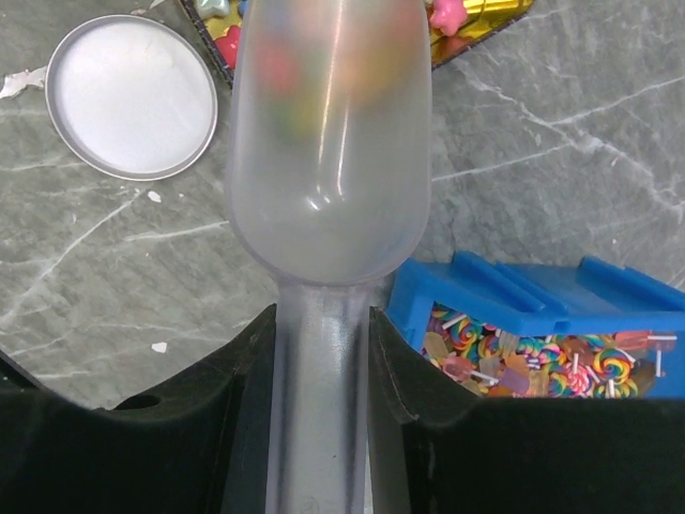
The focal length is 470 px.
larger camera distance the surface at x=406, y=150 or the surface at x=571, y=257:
the surface at x=571, y=257
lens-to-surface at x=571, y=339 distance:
37 cm
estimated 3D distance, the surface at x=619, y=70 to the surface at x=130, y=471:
42 cm
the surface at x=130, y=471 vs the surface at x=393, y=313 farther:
the surface at x=393, y=313
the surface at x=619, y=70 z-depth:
35 cm
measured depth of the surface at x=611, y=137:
37 cm
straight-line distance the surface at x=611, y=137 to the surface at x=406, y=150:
33 cm
